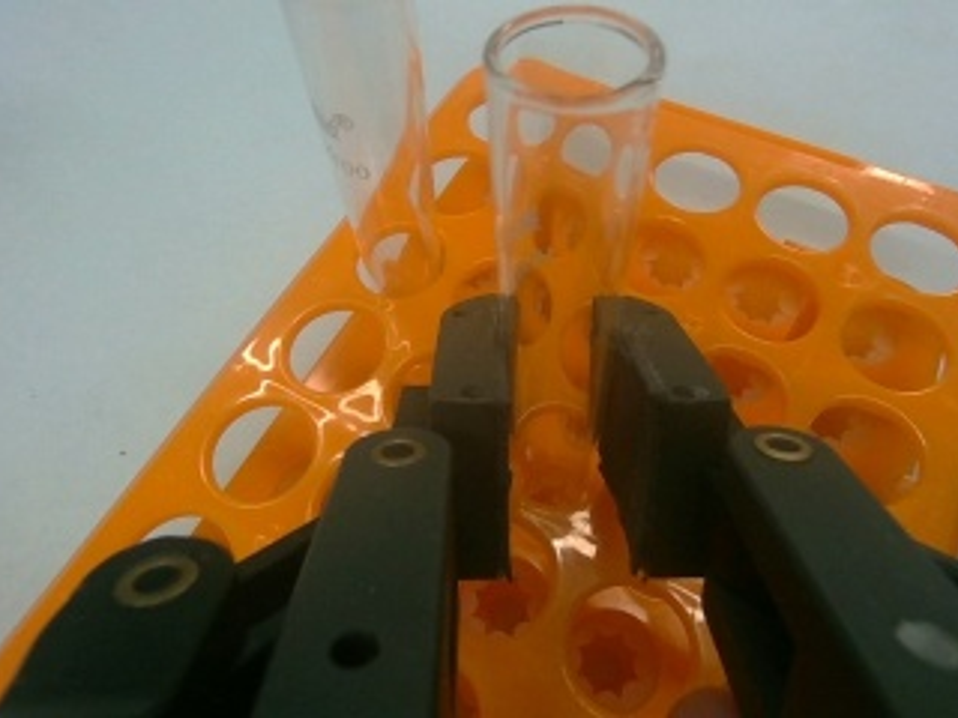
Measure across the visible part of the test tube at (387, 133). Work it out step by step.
Actual size ~ 1.4 cm
Endpoints: (328, 152), (423, 123)
Size in the image = sqrt((423 - 328)**2 + (152 - 123)**2) = 99 px
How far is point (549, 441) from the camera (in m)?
0.090
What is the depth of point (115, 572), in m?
0.059
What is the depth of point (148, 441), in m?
0.165
